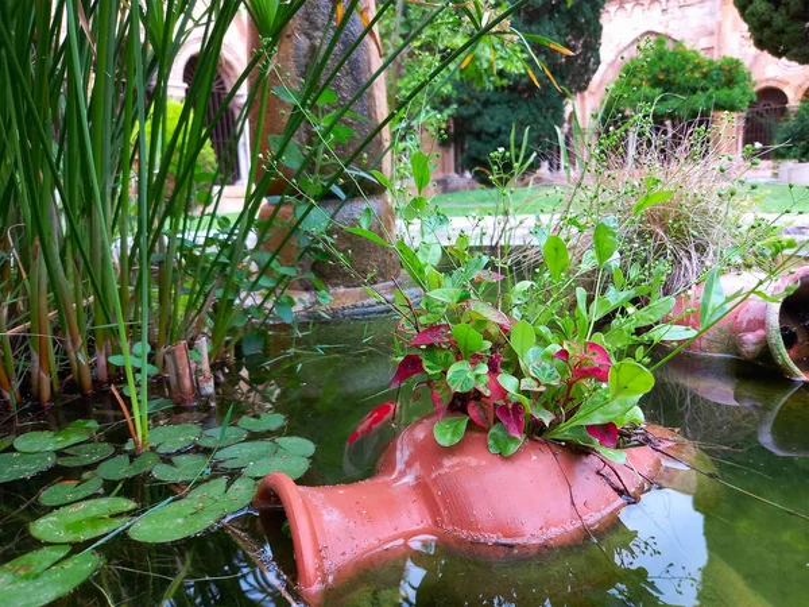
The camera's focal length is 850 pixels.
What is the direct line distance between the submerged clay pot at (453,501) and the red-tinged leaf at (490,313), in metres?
around 0.208m
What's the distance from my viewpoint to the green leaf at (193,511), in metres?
around 0.947m
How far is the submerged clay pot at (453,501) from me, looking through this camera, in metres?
around 0.915m
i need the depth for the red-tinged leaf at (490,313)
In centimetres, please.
around 95.1cm
